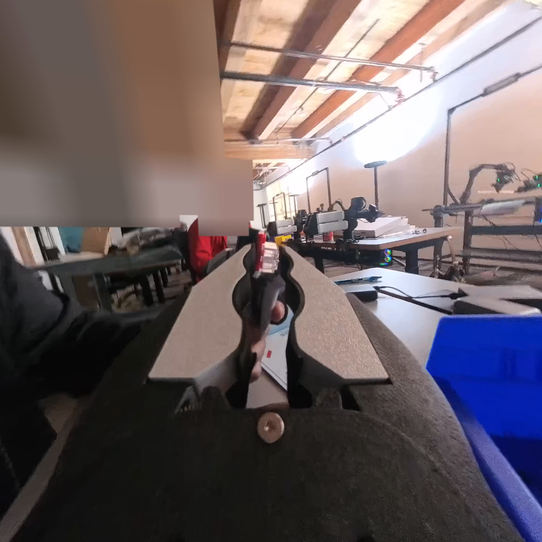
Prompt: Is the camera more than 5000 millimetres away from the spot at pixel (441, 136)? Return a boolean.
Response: False

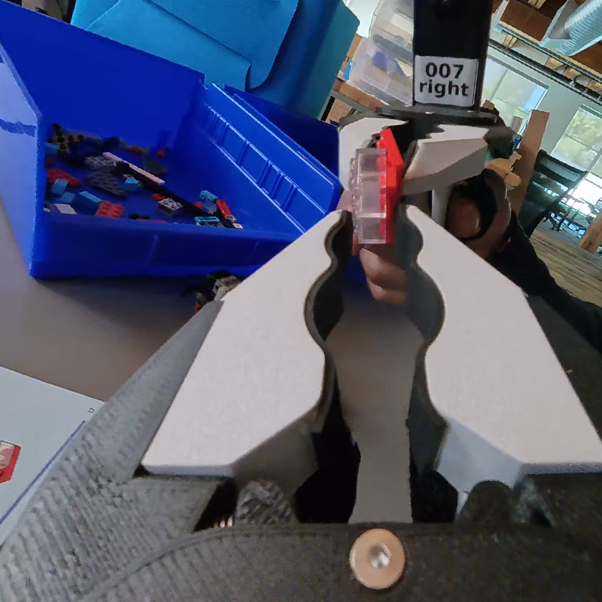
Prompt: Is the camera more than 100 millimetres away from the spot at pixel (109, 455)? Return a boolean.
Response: False

